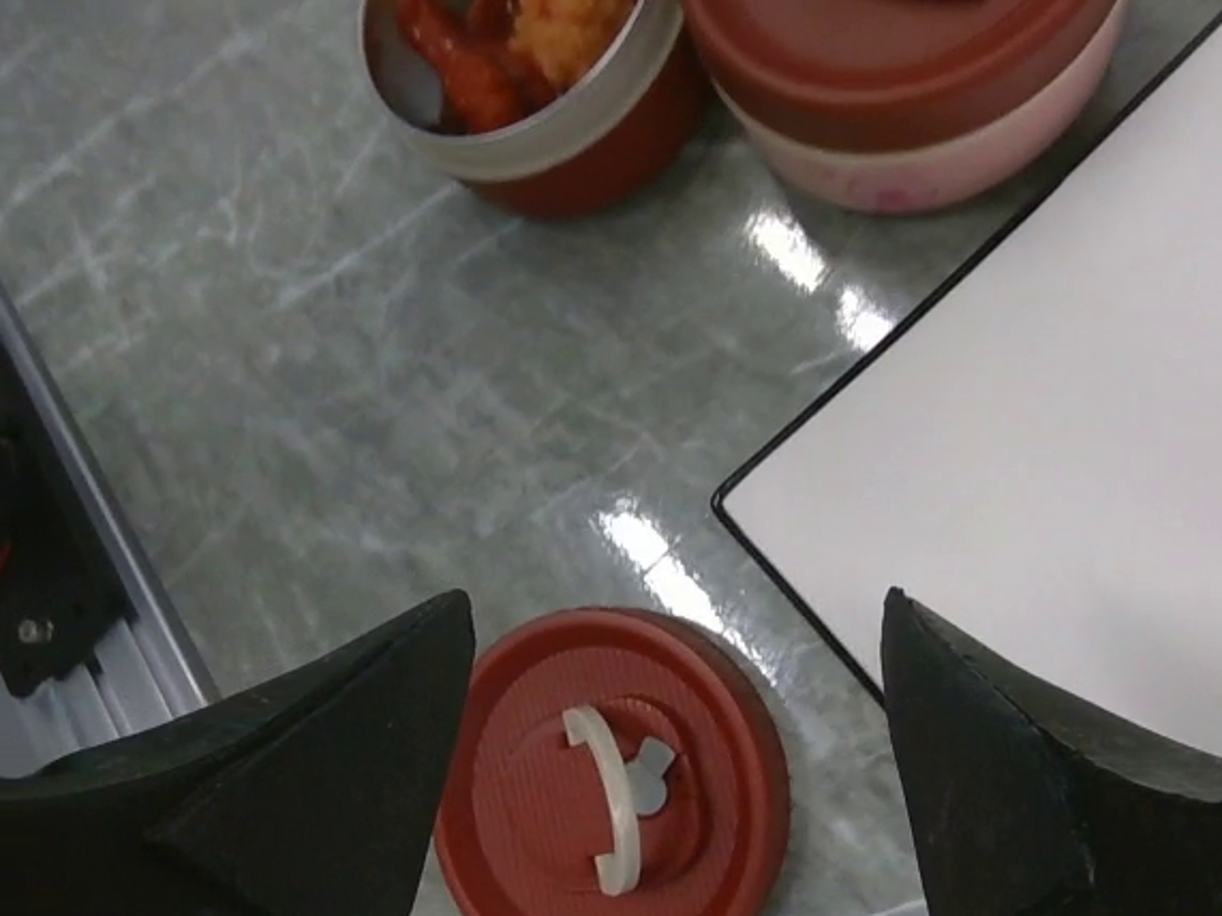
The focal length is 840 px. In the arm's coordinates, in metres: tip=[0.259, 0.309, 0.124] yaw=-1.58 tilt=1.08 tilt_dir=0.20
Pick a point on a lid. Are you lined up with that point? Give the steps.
Lid: at (615, 812)
Spot straight below the gripper: (806, 626)
Offset right in the picture ≈ -0.049 m
Offset up in the picture ≈ -0.049 m
Picture right, in the arm's axes = (cos(yaw), sin(yaw)) = (cos(-1.58), sin(-1.58)) = (-0.009, -1.000)
Picture up, in the arm's axes = (-sin(yaw), cos(yaw)) = (1.000, -0.009)
Move = offset right × picture right + offset up × picture up = -0.049 × (-0.009, -1.000) + (-0.049) × (1.000, -0.009) = (-0.049, 0.049) m
Goal = tip + move = (0.259, 0.309) + (-0.049, 0.049) = (0.210, 0.358) m
Length of the move = √((-0.049)² + 0.049²) = 0.069 m
Lined up (within 0.02 m)? 0.069 ≥ 0.02, so no
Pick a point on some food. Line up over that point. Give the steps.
Food: at (506, 58)
Spot straight below the gripper: (806, 626)
Offset right in the picture ≈ -0.087 m
Offset up in the picture ≈ 0.179 m
Picture right, in the arm's axes = (cos(yaw), sin(yaw)) = (cos(-1.58), sin(-1.58)) = (-0.009, -1.000)
Picture up, in the arm's axes = (-sin(yaw), cos(yaw)) = (1.000, -0.009)
Move = offset right × picture right + offset up × picture up = -0.087 × (-0.009, -1.000) + 0.179 × (1.000, -0.009) = (0.180, 0.085) m
Goal = tip + move = (0.259, 0.309) + (0.180, 0.085) = (0.439, 0.394) m
Length of the move = √(0.180² + 0.085²) = 0.199 m
Already lined up (within 0.02 m)? 0.199 ≥ 0.02, so no
